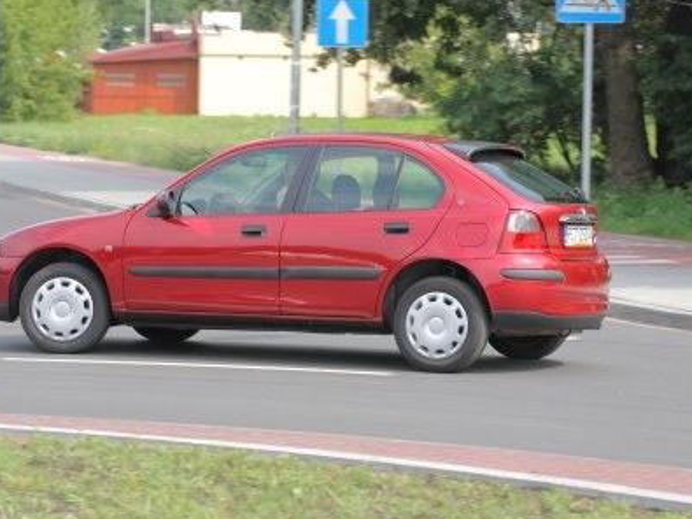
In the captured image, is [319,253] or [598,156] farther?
[598,156]

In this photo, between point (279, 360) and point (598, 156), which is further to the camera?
point (598, 156)

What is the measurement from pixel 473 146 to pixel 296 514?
567 cm

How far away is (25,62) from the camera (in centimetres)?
7304

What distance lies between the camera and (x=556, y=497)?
719cm

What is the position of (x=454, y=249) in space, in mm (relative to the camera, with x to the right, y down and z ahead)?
(660, -59, 11728)

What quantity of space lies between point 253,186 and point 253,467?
189 inches

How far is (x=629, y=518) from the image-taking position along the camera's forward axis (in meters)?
6.94

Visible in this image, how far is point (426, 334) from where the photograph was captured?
11726 mm

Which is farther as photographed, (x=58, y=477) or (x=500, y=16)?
(x=500, y=16)

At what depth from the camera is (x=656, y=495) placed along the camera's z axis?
7.24 meters

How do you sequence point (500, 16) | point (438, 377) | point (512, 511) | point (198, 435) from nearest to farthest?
point (512, 511), point (198, 435), point (438, 377), point (500, 16)

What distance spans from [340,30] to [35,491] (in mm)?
15118

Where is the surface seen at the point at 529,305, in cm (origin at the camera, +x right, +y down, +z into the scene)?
(111, 28, 1163)

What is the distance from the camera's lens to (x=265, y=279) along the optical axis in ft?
39.7

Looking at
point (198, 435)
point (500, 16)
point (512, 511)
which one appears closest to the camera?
point (512, 511)

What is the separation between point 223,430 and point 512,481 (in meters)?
1.87

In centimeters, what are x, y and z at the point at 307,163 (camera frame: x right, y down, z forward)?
(-25, -61, 1225)

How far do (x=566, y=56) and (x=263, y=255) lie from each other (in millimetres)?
18533

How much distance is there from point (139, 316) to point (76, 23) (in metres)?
63.1

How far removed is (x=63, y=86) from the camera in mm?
76186

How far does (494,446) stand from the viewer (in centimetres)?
893

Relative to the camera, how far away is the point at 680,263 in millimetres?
19894
